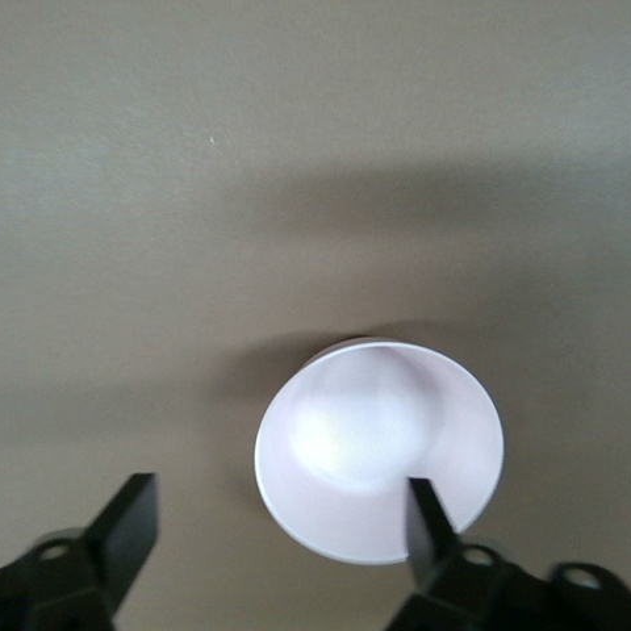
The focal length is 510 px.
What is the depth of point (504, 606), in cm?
10.1
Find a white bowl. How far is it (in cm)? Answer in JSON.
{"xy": [380, 413], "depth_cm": 28.0}
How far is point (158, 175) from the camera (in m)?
0.25
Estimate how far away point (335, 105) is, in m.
0.24
